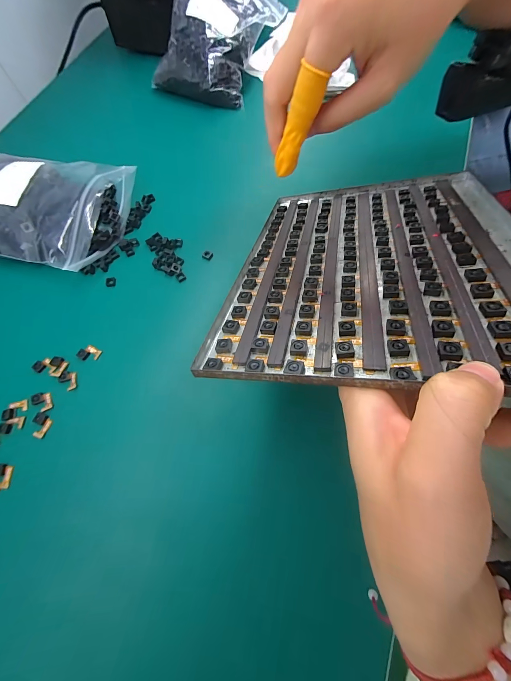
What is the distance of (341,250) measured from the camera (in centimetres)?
21.7

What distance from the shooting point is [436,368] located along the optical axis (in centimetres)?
12.0

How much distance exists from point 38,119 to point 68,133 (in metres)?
0.05

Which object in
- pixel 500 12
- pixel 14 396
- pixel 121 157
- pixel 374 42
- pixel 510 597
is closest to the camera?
pixel 510 597

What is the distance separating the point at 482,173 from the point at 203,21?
2.073ft

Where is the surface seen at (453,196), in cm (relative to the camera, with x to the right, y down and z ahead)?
(16.9, -12.3, 23.8)

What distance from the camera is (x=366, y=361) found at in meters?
0.13

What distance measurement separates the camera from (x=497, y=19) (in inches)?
7.16

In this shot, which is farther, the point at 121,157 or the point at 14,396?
the point at 121,157

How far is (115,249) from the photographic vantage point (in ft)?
0.97

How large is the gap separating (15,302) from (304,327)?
0.939ft

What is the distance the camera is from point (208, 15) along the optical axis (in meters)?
0.34

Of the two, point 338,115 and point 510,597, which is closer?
point 510,597

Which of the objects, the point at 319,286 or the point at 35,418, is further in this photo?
the point at 35,418

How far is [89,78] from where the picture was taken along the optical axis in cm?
41.6

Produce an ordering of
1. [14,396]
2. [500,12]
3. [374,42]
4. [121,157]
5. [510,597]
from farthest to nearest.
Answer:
[121,157] → [14,396] → [500,12] → [374,42] → [510,597]

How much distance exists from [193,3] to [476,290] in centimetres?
47.1

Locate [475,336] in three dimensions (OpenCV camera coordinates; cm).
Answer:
(10.1, -0.2, 12.9)

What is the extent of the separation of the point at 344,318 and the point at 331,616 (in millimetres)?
277

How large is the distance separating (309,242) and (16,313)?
0.28 metres

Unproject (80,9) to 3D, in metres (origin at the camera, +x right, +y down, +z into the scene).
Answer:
(-0.283, -0.537, 0.454)

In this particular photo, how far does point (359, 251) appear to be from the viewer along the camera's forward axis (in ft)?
0.68

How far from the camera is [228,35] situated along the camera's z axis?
34.9 centimetres
